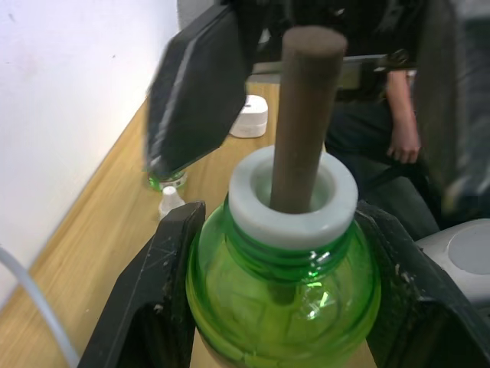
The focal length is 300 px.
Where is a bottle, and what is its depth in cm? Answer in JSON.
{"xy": [283, 287], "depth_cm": 6.1}
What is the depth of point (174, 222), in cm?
7.7
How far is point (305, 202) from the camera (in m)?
0.062
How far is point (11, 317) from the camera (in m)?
0.229
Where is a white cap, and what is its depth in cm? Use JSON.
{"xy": [305, 231], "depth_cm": 5.6}
